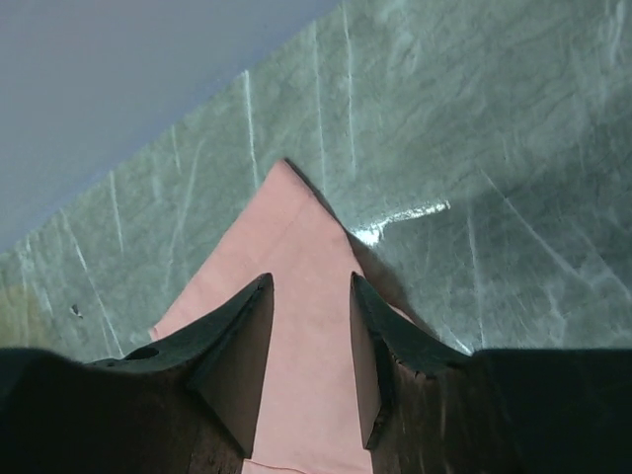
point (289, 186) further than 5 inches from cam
yes

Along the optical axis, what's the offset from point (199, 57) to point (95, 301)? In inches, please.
By about 6.0 inches.

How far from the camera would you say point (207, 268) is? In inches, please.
Depth: 9.8 inches.

